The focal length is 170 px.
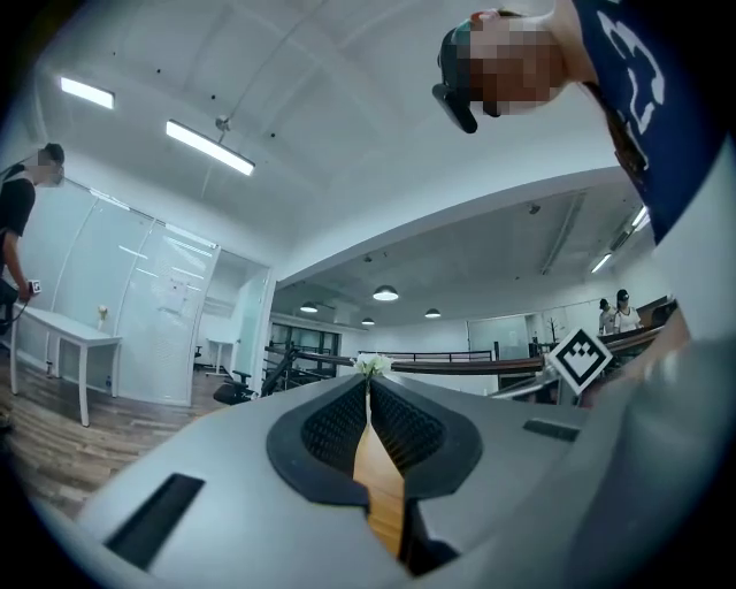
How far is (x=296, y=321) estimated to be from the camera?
600.2 centimetres

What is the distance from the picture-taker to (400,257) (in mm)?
4440

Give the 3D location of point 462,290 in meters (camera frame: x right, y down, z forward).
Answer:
(3.425, -0.126, 5.839)

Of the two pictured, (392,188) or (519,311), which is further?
(519,311)

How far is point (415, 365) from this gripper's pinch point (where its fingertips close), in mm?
1225

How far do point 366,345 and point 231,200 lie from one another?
22.811 feet

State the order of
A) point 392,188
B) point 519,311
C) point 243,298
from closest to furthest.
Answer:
point 392,188, point 243,298, point 519,311

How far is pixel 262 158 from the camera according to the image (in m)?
2.075

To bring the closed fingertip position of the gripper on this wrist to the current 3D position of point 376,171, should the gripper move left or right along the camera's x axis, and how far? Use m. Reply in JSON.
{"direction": "right", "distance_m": 0.104}

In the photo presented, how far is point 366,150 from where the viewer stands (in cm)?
214.0

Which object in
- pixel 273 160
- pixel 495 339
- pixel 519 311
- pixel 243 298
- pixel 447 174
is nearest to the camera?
pixel 447 174

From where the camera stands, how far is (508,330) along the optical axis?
5372 mm

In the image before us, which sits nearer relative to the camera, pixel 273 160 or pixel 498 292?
pixel 273 160

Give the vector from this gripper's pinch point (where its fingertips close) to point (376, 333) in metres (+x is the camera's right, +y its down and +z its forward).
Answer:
(0.357, 1.668, 7.388)

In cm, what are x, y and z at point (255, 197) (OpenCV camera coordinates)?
(-204.7, -176.5, 260.2)

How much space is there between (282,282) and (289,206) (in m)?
1.547

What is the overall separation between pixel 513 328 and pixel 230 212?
8.696m

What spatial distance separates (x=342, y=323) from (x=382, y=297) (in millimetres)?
3345

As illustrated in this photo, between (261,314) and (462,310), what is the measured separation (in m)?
6.031

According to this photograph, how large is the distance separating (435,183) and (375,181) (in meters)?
0.901

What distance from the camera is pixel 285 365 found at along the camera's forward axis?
5.932 feet

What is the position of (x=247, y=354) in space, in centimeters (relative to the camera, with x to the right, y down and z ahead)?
(-206.1, 104.6, 253.8)

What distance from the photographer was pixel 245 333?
2.812 meters

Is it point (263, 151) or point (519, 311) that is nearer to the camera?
point (263, 151)

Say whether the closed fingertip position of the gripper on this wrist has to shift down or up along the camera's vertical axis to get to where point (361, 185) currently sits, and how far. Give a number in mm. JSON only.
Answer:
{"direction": "up", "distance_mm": 1537}

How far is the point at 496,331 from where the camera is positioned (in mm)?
5624

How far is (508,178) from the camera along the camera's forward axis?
3.190ft
